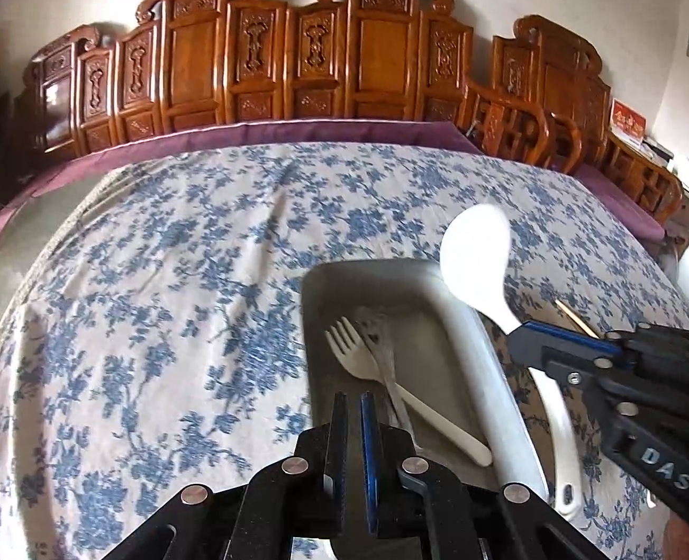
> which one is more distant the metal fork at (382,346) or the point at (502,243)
the metal fork at (382,346)
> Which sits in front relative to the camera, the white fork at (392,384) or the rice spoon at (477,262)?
the rice spoon
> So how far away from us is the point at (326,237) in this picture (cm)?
35.9 cm
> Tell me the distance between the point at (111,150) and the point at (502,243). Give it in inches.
55.1 in
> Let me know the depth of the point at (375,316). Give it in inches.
10.6 in
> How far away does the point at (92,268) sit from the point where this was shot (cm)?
31.4 cm
